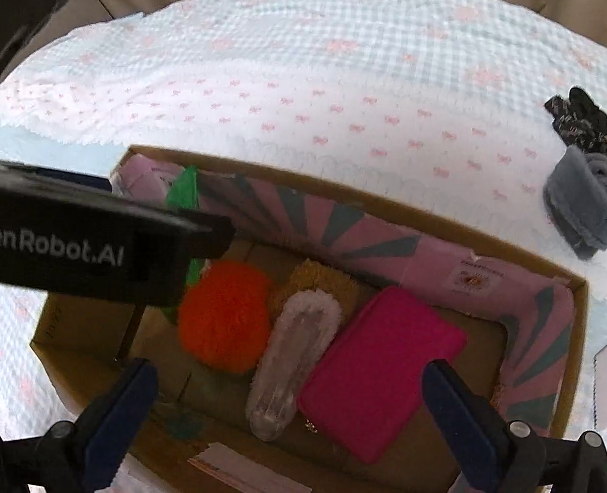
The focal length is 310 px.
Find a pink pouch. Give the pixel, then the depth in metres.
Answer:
(379,374), 0.160 metres

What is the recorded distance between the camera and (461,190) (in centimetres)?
24.9

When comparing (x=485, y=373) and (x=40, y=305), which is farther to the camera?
(x=40, y=305)

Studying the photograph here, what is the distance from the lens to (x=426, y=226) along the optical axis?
0.145 meters

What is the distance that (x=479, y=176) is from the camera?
25.0 cm

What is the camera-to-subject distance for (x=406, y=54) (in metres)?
0.333

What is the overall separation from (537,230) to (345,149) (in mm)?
196

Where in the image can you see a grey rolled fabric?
(586, 207)

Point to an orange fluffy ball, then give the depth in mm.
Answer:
[227,323], 184 mm

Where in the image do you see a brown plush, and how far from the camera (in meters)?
(317, 282), 0.186 meters

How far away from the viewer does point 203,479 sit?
11.6 cm

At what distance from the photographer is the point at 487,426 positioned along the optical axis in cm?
6.4

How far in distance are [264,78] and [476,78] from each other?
10.58 inches

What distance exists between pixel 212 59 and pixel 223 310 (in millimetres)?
413

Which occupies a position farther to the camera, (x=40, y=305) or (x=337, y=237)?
(x=40, y=305)

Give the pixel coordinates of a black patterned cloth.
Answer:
(580, 115)

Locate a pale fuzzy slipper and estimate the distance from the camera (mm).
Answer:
[292,359], 180 mm

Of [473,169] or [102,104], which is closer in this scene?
[473,169]

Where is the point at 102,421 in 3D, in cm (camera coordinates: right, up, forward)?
(-5.6, -4.8, 6.2)

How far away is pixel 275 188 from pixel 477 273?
122 millimetres

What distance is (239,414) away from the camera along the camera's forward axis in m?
0.200

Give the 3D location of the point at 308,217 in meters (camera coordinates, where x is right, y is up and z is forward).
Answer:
(0.003, 0.017, 0.185)

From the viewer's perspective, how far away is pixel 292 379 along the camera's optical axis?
0.586 ft
